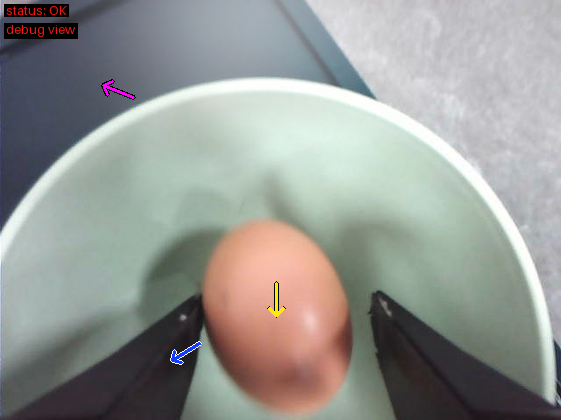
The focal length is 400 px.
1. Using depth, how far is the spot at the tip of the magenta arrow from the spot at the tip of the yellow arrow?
Roughly 0.120 m
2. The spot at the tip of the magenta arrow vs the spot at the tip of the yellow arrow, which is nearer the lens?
The spot at the tip of the yellow arrow
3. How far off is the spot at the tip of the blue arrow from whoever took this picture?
Roughly 0.097 m
